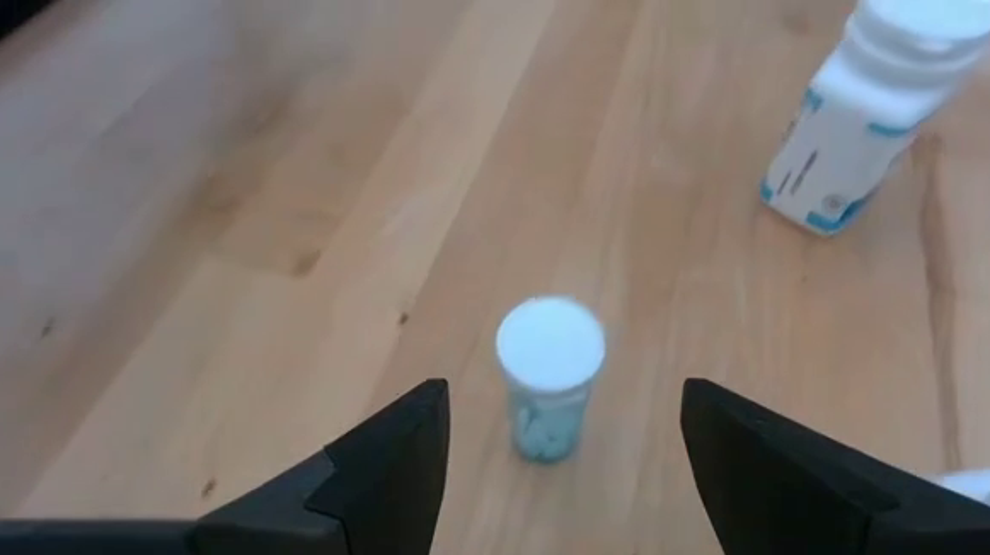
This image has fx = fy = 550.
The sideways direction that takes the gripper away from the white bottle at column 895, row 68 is left.
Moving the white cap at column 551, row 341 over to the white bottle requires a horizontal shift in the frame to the right.
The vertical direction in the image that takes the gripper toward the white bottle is up.
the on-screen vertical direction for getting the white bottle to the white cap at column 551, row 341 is down
